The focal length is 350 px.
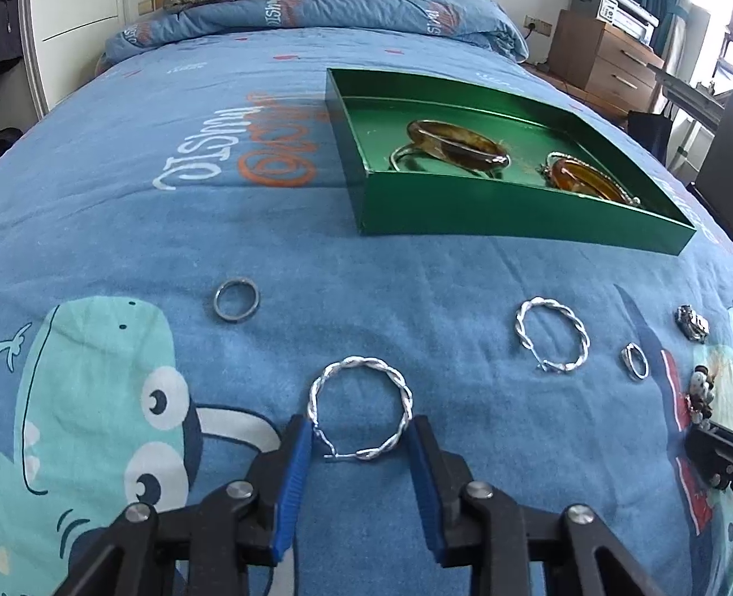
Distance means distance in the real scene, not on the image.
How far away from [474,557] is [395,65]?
59.8 cm

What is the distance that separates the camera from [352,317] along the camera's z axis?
0.14 m

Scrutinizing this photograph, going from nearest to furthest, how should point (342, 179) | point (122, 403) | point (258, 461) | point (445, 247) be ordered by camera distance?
point (258, 461) → point (122, 403) → point (445, 247) → point (342, 179)

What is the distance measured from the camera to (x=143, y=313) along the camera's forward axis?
5.24 inches

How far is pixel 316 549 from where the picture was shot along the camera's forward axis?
8.9 centimetres

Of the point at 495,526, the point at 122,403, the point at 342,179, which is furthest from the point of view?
the point at 342,179

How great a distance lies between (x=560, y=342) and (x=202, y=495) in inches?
6.31

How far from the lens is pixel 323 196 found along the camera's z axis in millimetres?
189

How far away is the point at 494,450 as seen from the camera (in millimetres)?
112

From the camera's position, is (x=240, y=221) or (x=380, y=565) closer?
(x=380, y=565)

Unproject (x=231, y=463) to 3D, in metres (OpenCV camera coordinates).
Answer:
(-0.047, 0.056, 0.103)

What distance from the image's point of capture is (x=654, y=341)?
0.490 feet

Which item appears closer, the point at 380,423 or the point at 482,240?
the point at 380,423

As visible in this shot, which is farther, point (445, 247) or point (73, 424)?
point (445, 247)

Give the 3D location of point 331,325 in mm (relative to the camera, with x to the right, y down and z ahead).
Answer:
(-14, 11, 139)

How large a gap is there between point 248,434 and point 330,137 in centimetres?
21.2

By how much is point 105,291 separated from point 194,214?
0.07 meters

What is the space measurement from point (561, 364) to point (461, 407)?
5.3 centimetres

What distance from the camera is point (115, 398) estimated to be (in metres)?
0.11

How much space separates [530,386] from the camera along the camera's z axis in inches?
5.03

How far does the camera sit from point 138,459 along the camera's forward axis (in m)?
0.10

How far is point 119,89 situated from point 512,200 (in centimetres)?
66.2

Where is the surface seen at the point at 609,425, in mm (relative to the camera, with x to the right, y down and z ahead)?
(108, 53, 118)
